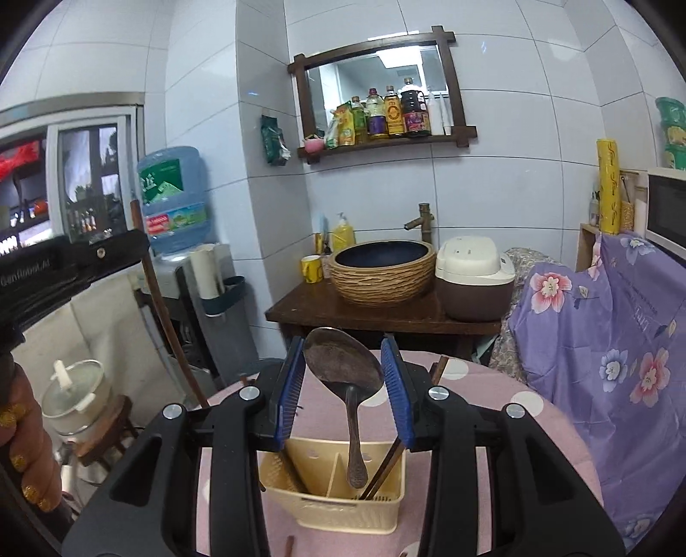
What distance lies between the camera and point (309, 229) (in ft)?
4.12

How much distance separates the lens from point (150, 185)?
70.1cm

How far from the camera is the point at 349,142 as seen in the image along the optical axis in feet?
3.22

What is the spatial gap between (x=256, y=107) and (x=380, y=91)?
1.744 feet

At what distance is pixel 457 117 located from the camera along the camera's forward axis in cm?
84.1

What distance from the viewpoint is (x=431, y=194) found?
1033mm

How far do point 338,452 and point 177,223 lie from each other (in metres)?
0.88

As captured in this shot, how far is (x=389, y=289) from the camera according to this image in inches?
30.98

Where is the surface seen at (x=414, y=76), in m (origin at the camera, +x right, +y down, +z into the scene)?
(0.304, -0.859, 0.861)

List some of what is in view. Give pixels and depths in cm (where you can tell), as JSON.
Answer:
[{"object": "purple flowered cover", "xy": [600, 334]}, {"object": "caddy", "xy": [338, 501], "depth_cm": 17.0}, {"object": "metal spoon", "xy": [345, 377], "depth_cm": 12.2}, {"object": "pink dotted table", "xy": [501, 382], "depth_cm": 44.0}, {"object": "stool", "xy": [106, 435]}, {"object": "woven basin", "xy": [381, 274], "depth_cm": 76.7}]

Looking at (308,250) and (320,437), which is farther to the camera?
(308,250)

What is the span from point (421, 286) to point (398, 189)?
1.569ft

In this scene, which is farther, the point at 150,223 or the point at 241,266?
the point at 241,266

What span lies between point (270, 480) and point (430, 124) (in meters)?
1.10

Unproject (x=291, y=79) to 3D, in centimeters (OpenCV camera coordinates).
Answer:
(-25.9, -97.6, 102.2)

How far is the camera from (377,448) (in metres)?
0.23

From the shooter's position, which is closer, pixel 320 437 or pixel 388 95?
pixel 320 437

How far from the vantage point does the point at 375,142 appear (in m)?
0.94
